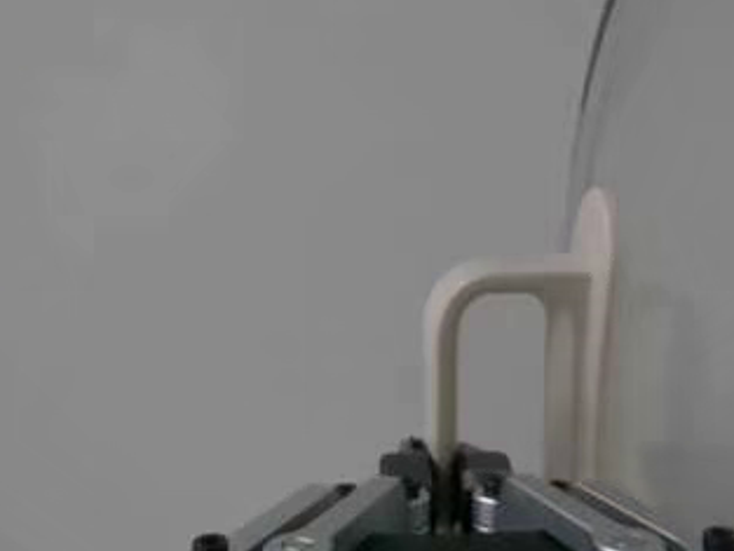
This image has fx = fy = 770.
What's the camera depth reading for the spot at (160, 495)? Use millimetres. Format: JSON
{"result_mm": 642}
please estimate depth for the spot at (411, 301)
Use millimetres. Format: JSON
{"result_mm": 575}
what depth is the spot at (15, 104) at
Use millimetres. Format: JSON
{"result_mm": 558}
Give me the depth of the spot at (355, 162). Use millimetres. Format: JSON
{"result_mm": 551}
